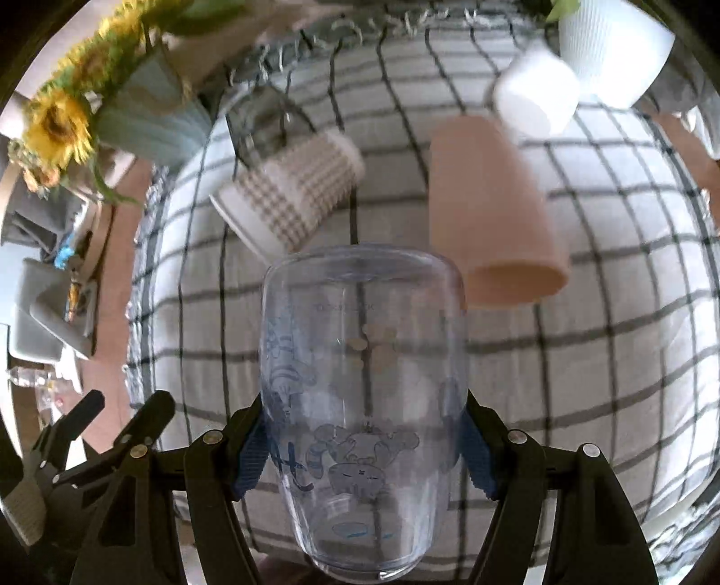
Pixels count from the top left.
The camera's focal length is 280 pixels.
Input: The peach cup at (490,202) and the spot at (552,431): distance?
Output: approximately 14.3 centimeters
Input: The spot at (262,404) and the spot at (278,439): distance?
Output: approximately 1.5 centimeters
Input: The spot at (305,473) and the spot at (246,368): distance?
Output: approximately 14.0 centimeters
